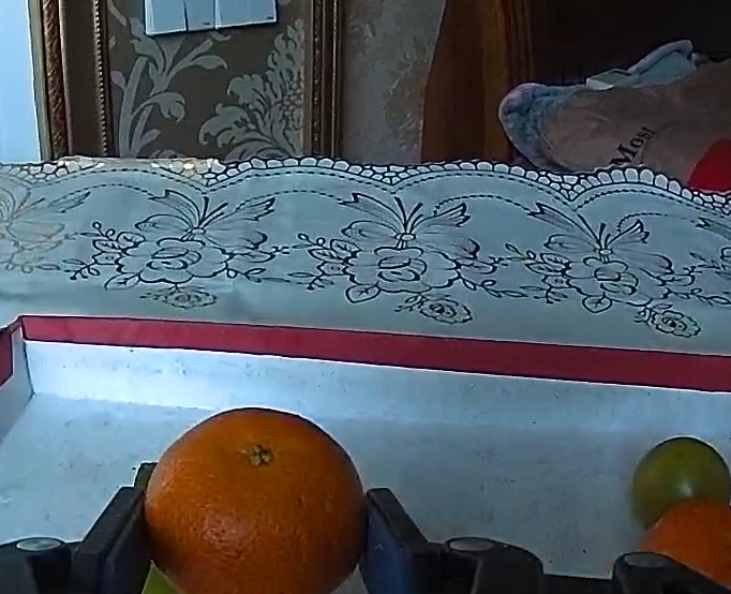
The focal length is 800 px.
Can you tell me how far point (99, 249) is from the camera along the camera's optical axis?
0.422 m

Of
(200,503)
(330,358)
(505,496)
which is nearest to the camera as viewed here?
(200,503)

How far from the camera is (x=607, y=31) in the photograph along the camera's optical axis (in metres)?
1.315

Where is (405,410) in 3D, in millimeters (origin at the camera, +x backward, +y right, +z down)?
(-293, 15, 41)

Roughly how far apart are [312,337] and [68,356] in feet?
0.301

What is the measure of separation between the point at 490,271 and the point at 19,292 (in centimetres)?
24.3

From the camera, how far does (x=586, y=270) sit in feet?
1.437

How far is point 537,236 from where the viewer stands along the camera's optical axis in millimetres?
475

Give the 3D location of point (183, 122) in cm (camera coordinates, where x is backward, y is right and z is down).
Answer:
(-87.2, -20.1, -19.7)

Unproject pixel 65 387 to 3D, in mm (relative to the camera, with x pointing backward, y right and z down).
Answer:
(-290, -114, 35)

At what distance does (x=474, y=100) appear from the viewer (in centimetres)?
115.4

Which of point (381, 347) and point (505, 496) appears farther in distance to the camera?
point (381, 347)

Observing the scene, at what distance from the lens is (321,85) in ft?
3.296

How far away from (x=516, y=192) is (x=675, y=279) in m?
0.130

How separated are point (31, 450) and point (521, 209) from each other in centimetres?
34.2

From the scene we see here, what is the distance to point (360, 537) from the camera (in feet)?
0.452

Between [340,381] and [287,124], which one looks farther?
[287,124]

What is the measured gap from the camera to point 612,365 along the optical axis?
0.955 ft

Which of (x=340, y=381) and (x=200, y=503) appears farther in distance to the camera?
(x=340, y=381)

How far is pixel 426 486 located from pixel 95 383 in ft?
0.421

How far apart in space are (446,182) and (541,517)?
1.009 ft

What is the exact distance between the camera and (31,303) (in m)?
0.353

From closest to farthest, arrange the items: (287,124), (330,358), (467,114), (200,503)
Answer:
(200,503), (330,358), (287,124), (467,114)
